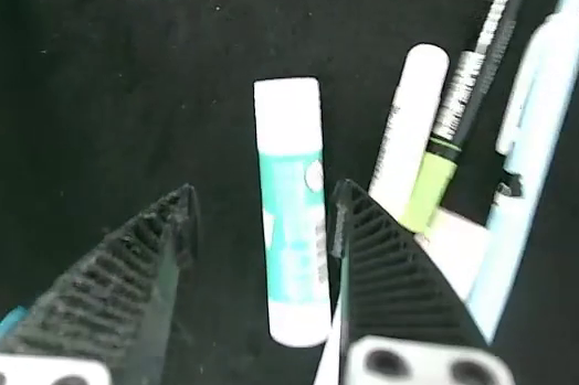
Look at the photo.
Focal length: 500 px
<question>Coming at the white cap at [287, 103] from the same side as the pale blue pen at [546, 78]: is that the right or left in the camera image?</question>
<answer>right</answer>
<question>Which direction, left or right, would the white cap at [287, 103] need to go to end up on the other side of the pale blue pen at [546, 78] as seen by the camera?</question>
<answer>right</answer>
